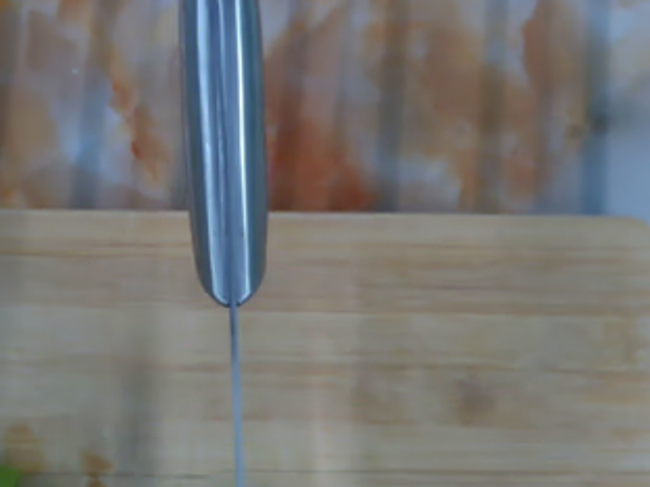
Operator: What distance separates pixel column 73, row 413 from the camera?
[1] 13.2 inches
[2] 24.2 inches
Robot: 1
Operator: distance from camera to pixel column 540, row 381?
[1] 13.6 inches
[2] 26.4 inches
Robot: 1
Operator: What is the Euclidean distance between pixel column 588, row 473 and pixel column 105, row 350?
[1] 27.2 inches
[2] 17.3 inches
[3] 11.0 inches
[4] 7.0 inches
Robot: 4
Operator: depth of pixel column 588, row 473
[1] 13.4 inches
[2] 8.0 inches
[3] 37.1 inches
[4] 22.3 inches
Robot: 1
